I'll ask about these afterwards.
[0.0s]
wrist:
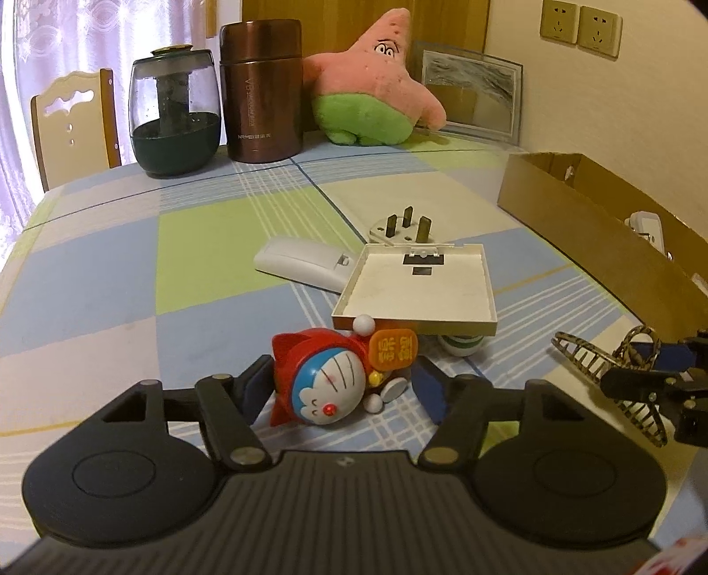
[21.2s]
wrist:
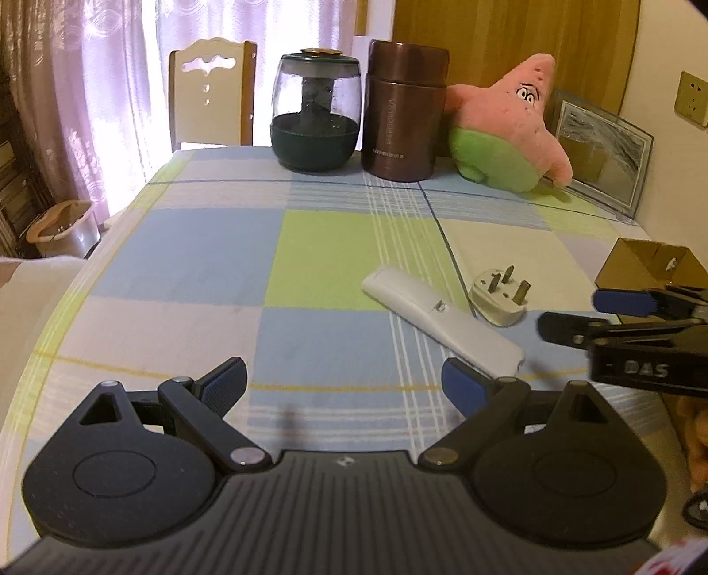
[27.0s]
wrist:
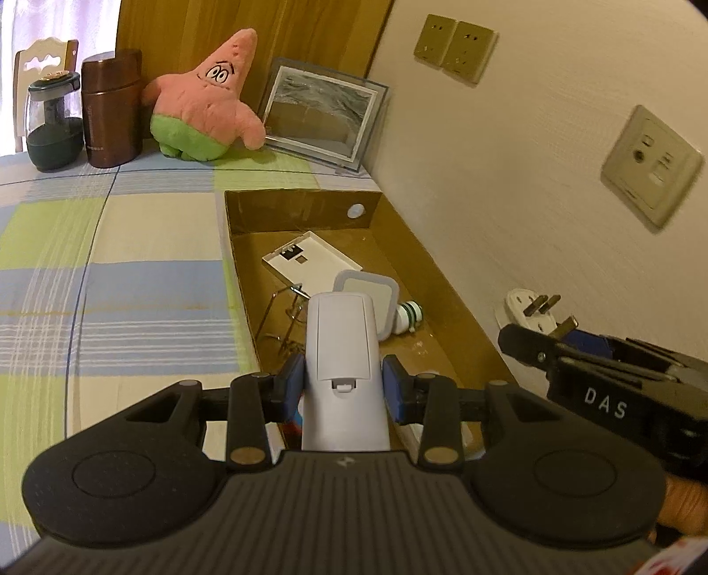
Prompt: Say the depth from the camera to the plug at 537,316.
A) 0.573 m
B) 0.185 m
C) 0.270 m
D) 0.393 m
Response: B)

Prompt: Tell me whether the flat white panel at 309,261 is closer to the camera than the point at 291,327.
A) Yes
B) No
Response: B)

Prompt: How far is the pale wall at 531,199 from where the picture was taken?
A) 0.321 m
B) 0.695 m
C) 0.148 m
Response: A)

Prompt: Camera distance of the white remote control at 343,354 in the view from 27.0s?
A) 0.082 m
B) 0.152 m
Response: B)

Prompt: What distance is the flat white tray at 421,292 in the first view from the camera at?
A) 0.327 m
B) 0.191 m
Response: B)

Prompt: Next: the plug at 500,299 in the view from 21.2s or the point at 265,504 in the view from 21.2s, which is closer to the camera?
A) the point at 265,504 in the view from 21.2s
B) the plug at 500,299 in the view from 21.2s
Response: A)

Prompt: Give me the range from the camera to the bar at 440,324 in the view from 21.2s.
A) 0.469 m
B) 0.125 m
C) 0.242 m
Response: C)

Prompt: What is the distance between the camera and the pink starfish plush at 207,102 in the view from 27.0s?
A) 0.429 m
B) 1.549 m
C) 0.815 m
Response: A)

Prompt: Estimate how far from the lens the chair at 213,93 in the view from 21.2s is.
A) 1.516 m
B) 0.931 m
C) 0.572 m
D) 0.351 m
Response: B)

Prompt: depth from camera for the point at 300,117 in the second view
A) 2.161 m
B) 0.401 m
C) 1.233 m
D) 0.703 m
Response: B)

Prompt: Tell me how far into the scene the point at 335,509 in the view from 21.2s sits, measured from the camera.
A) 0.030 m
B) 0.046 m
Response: B)

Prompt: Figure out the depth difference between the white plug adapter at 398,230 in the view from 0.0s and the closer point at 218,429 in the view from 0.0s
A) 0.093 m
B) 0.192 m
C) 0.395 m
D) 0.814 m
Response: B)

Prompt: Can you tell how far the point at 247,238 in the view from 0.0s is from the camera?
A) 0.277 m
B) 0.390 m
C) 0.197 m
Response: A)

